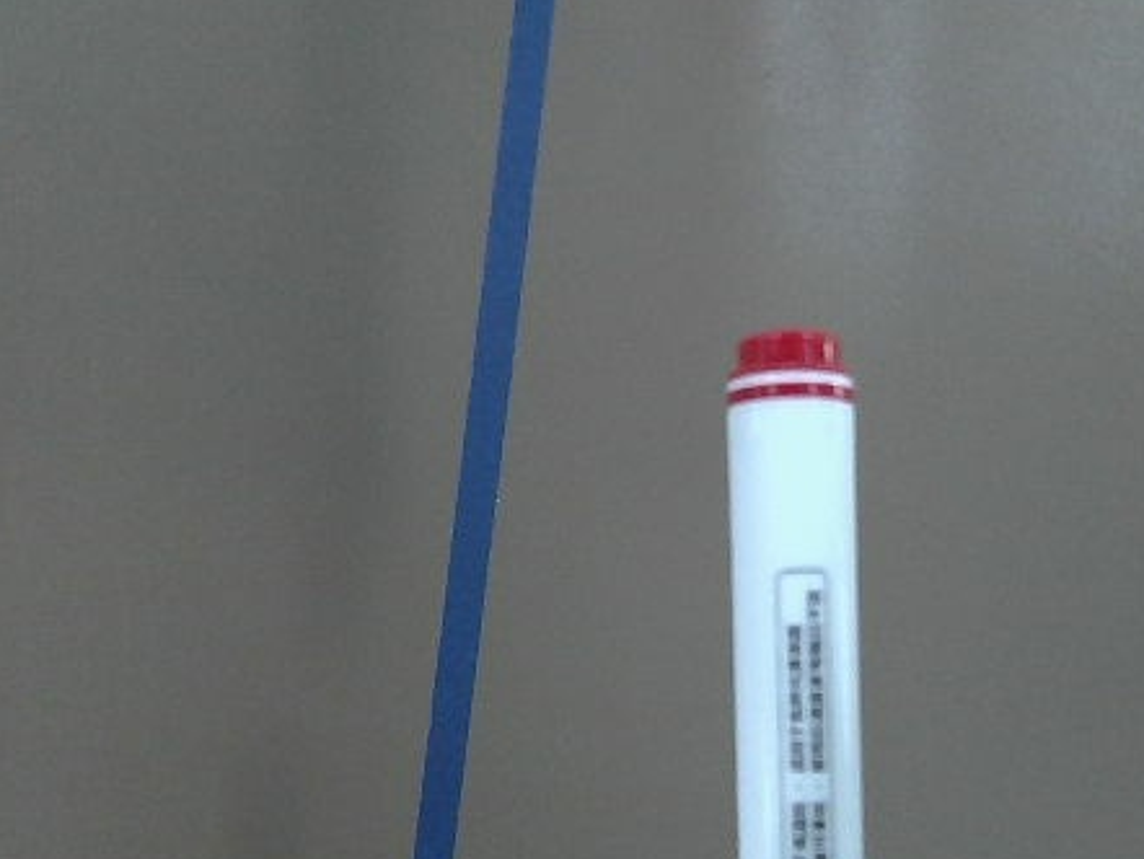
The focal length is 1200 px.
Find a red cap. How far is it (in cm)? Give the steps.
Pixel: (780, 363)
Edges: (738, 366), (841, 364)
Span in the image = sqrt((841 - 738)**2 + (366 - 364)**2) = 103 px
True span ~ 1.2 cm
Distance from the camera = focal length * true span / span in the image = 1200 * 1.2 / 103 = 14.0 cm
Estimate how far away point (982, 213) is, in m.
0.322
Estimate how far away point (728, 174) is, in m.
0.315
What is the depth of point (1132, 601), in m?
0.324
